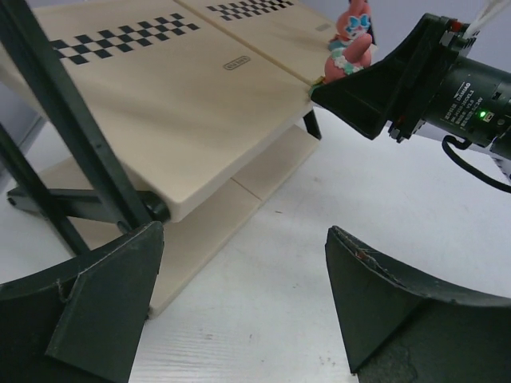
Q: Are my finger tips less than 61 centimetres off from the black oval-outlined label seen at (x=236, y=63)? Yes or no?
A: Yes.
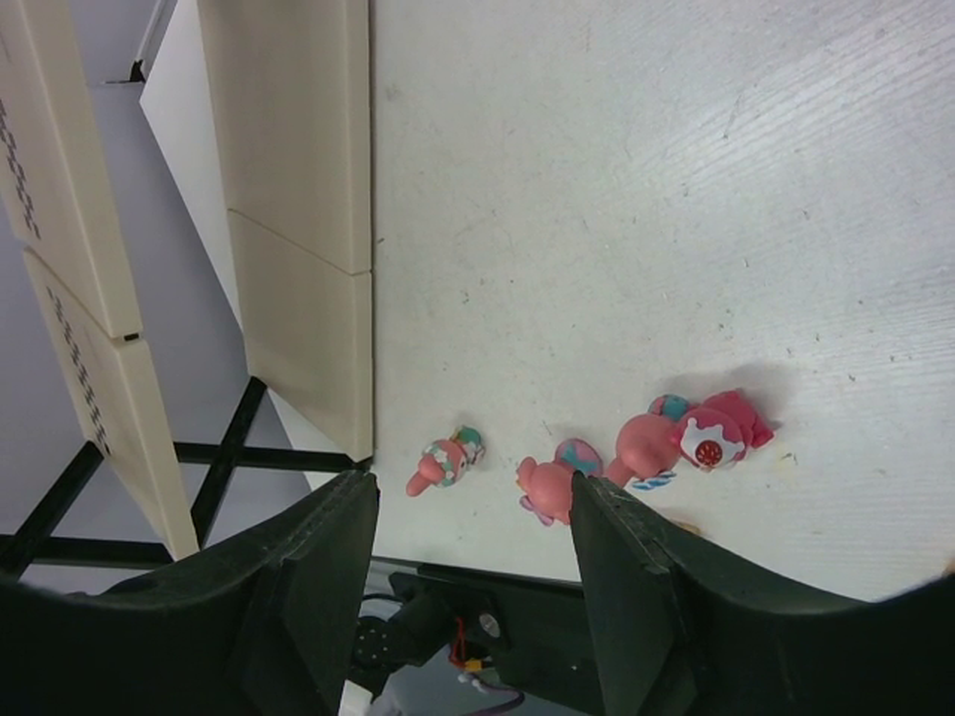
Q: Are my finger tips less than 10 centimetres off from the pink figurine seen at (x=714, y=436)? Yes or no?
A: No.
